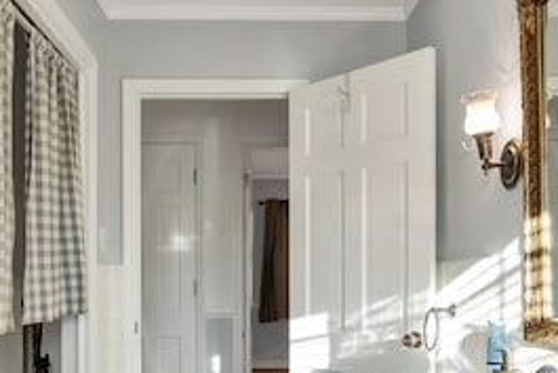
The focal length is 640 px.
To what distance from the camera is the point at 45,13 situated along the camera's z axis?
7.52ft

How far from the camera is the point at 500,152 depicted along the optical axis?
2075 mm

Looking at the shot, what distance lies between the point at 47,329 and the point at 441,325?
5.65 feet

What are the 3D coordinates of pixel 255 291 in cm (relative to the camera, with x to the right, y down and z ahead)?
(-28, 128, 760)

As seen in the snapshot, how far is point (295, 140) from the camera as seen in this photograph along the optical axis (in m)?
3.12

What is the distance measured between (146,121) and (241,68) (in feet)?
4.55

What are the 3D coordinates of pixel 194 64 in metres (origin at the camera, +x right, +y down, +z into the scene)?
(-0.41, -0.57, 3.18)

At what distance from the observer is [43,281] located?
2221 mm

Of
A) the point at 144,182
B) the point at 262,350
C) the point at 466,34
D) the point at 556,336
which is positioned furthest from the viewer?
the point at 262,350

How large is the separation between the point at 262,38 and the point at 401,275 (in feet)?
4.42

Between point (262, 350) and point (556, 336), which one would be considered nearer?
point (556, 336)

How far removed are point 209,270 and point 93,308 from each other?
66.2 inches

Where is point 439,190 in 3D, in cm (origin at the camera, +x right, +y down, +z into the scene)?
(65, 3, 268)

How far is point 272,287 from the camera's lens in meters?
7.48

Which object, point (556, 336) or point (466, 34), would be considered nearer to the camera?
point (556, 336)

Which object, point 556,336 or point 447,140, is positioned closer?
point 556,336

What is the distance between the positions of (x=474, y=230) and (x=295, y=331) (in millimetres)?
1042

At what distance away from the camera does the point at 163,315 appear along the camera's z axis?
14.0 ft

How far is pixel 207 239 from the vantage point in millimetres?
4346

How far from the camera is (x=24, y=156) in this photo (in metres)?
2.34

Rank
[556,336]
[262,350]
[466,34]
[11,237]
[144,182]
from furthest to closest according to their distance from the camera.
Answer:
[262,350], [144,182], [466,34], [11,237], [556,336]

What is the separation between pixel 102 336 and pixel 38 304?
67cm

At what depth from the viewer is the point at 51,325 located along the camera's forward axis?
2806 mm
